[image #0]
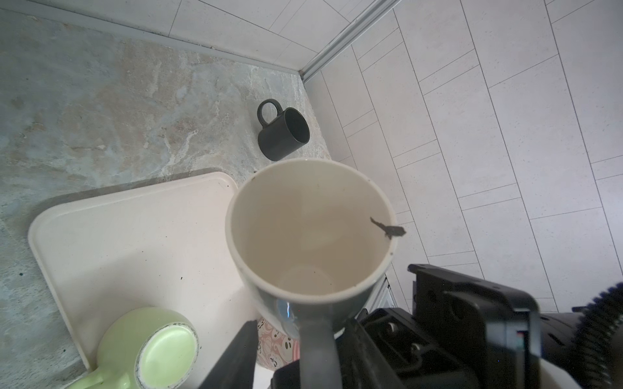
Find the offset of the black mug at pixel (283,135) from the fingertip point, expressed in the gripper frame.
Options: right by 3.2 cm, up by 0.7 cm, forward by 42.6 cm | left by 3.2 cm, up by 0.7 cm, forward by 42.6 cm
left by 3.2 cm, up by 0.7 cm, forward by 42.6 cm

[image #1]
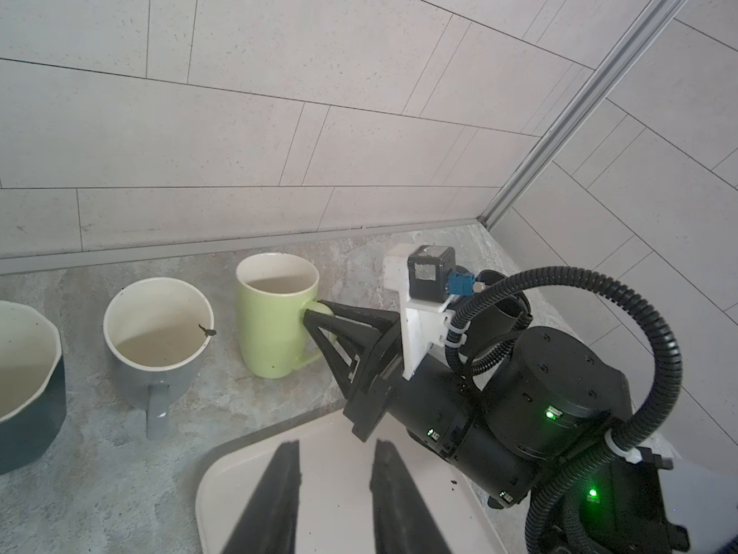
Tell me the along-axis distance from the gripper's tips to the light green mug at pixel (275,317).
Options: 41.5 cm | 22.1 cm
22.1 cm

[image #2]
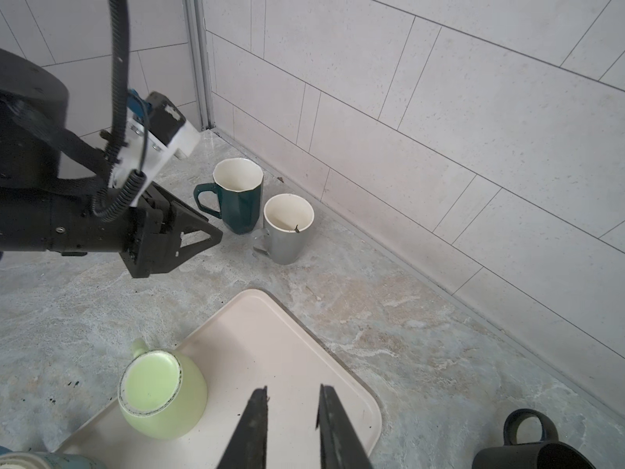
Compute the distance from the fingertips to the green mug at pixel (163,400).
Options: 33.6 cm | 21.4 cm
21.4 cm

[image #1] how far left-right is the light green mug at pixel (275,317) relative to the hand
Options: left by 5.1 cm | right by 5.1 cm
left by 5.1 cm

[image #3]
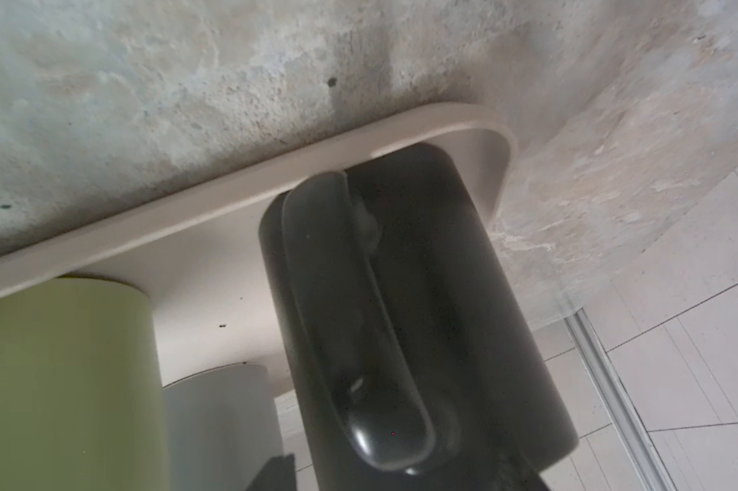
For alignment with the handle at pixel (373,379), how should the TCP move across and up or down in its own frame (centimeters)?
Left by 0.4 cm, up by 2.0 cm

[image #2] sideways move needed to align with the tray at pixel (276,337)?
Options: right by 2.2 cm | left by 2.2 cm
left by 2.2 cm

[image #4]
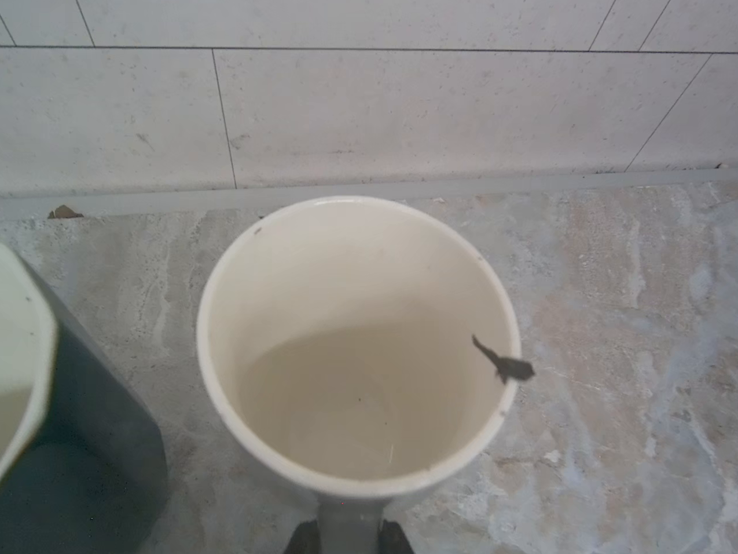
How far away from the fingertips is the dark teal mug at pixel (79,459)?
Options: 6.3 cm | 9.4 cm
6.3 cm

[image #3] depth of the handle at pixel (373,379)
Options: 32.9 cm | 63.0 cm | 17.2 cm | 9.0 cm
9.0 cm

